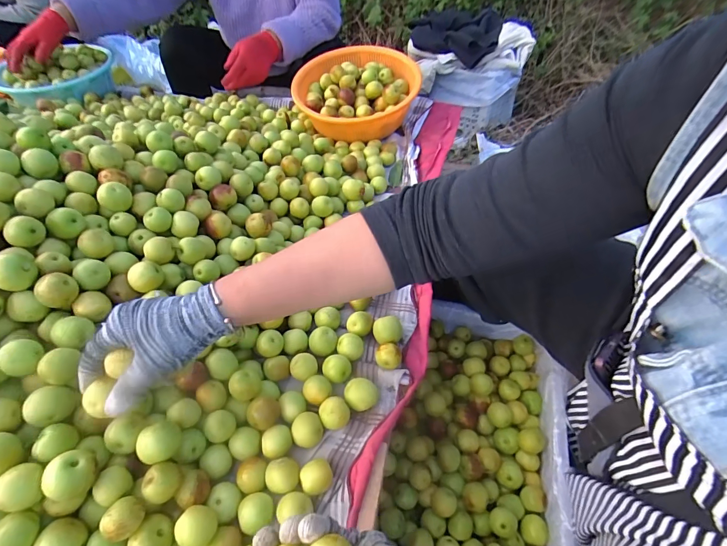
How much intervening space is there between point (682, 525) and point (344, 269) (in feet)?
1.143

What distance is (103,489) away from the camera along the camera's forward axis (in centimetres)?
32.6

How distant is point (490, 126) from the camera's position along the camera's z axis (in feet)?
5.185

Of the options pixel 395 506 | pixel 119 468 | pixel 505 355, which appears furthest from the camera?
pixel 505 355

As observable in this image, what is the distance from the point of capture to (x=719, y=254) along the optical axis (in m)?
0.148

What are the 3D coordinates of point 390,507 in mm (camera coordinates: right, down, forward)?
(36, 313, 503)

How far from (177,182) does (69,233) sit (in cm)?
13.7

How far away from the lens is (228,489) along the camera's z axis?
0.365m

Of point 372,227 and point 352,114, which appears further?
point 352,114

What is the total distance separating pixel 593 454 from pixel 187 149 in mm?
653

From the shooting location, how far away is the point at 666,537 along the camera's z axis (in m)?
0.310

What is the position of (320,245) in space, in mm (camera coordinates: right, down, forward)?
(-37, -23, 321)

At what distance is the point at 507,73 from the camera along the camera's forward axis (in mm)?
1431

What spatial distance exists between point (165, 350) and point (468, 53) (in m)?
1.474

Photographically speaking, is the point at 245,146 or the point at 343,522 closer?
the point at 343,522

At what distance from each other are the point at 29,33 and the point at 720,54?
1.150 meters

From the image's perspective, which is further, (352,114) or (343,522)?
(352,114)

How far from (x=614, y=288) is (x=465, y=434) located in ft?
0.933

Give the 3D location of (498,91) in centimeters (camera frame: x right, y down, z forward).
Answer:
(52.2, -70.2, 145.5)

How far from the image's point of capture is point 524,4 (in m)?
1.815

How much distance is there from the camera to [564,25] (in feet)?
5.893

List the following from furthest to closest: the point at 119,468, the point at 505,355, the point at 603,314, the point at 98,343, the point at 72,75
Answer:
the point at 72,75
the point at 505,355
the point at 603,314
the point at 119,468
the point at 98,343

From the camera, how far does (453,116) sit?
80.8cm
